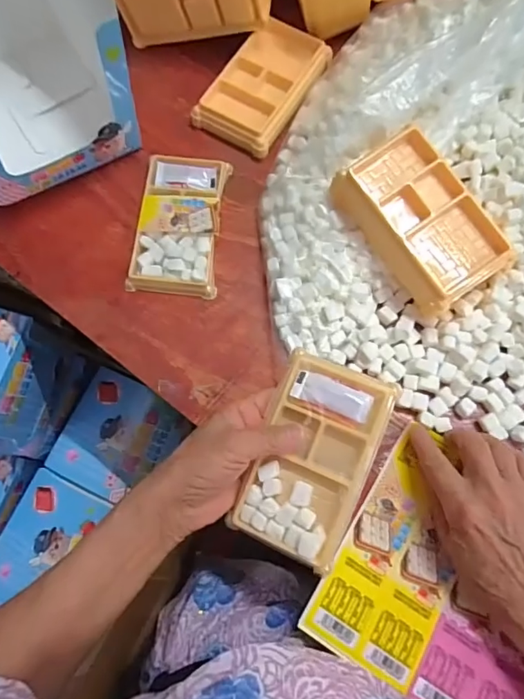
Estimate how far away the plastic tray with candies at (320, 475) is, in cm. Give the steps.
Edges: (348, 367), (276, 550)
Real size ≈ 13.7 cm
Size in the image = √((348 − 276)² + (550 − 367)²) = 197 px
Focal length ≈ 470 px
Distance = focal length × real size ÷ size in the image = 470 × 13.7 ÷ 197 = 32.7 cm
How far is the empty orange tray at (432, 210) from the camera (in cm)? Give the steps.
Edges: (367, 154), (473, 288)
Real size ≈ 14.1 cm
Size in the image = √((473 − 367)² + (288 − 154)²) = 171 px
Distance = focal length × real size ÷ size in the image = 470 × 14.1 ÷ 171 = 38.8 cm
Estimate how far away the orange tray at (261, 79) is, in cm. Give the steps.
Edges: (297, 28), (222, 139)
Real size ≈ 13.0 cm
Size in the image = √((297 − 222)² + (139 − 28)²) = 134 px
Distance = focal length × real size ÷ size in the image = 470 × 13.0 ÷ 134 = 45.6 cm
